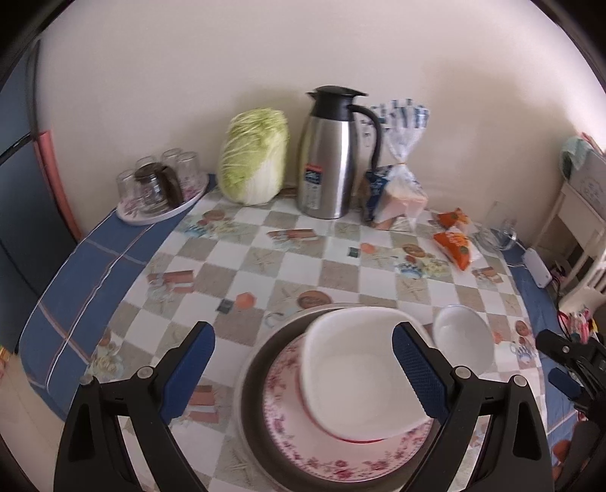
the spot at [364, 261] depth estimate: 0.41 metres
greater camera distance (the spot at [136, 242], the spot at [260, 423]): the spot at [136, 242]
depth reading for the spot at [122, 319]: 0.29 metres
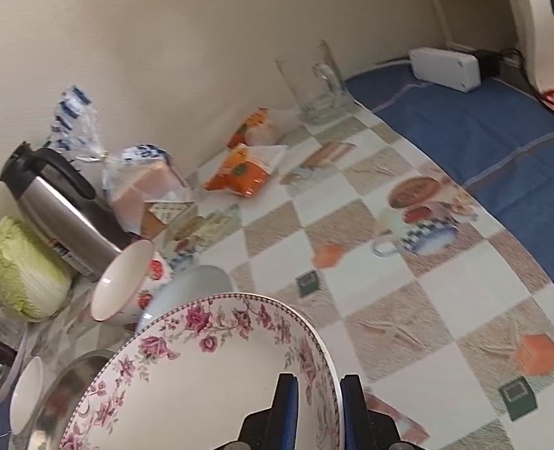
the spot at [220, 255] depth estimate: 0.41 metres
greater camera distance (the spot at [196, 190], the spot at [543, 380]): the spot at [196, 190]
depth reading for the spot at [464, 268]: 0.23 metres
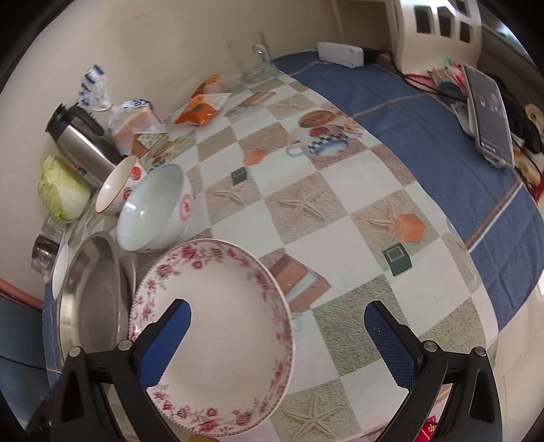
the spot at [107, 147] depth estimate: 0.36 metres
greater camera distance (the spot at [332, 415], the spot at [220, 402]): the spot at [220, 402]
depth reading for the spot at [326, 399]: 0.12 metres
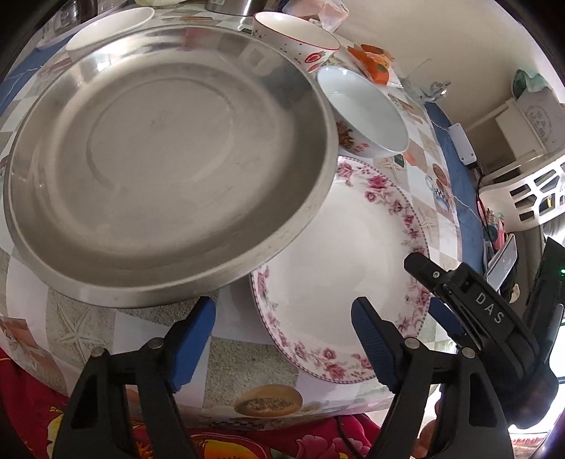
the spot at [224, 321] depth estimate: 0.13 metres
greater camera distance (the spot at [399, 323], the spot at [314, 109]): the spot at [399, 323]
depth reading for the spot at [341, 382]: 0.12 metres
